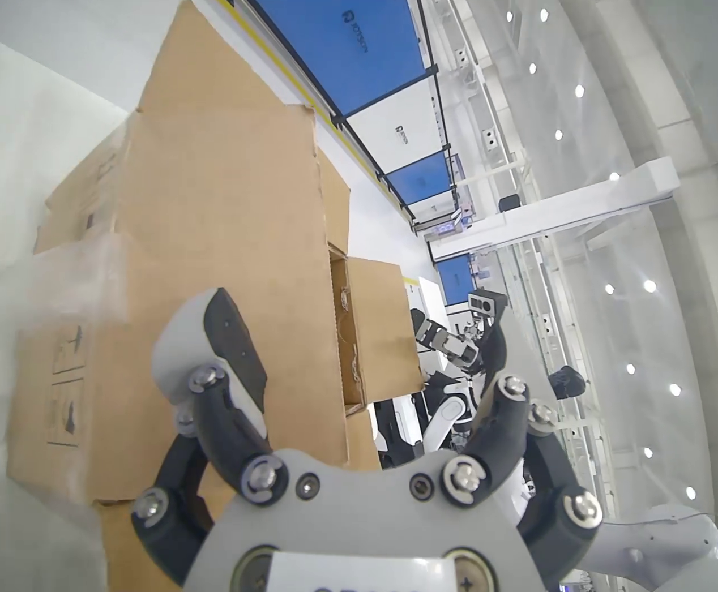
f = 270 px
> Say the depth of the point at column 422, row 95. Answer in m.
2.80 m
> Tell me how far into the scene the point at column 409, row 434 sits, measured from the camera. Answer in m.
1.81 m
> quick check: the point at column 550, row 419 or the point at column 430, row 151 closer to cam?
the point at column 550, row 419
